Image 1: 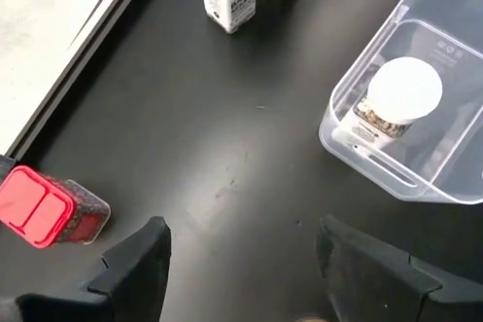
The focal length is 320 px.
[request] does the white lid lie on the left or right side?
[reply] right
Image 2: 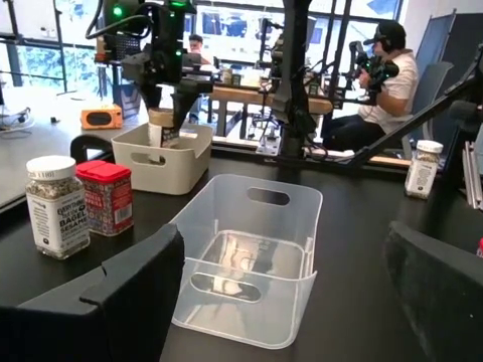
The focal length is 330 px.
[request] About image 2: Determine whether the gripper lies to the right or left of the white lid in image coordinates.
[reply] right
